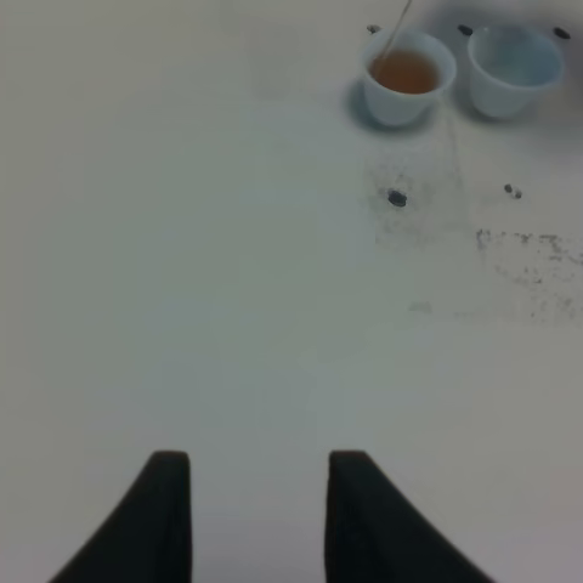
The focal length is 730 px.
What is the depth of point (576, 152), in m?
0.477
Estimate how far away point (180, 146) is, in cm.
45.2
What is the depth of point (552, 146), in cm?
47.8
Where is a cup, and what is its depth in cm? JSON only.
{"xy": [515, 61], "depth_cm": 47.4}
